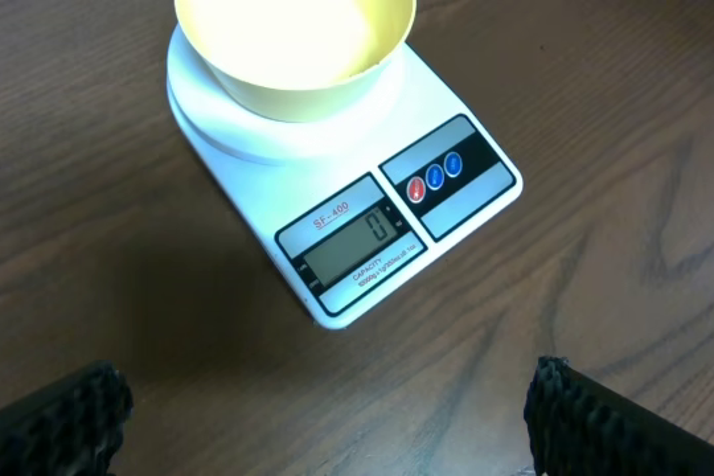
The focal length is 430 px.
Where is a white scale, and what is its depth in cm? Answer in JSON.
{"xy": [361, 189], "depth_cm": 24.4}
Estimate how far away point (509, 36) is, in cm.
31.6
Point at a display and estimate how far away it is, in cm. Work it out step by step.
Pixel: (368, 233)
Edges: (314, 271), (387, 219)
Span in the image = √((387 − 314)² + (271 − 219)²) = 90 px
Physical span ≈ 5.1 cm
Distance from the camera = focal length × physical span ÷ span in the image = 430 × 5.1 ÷ 90 = 24.4 cm
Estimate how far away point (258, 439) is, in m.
0.22
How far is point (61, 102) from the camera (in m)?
0.28
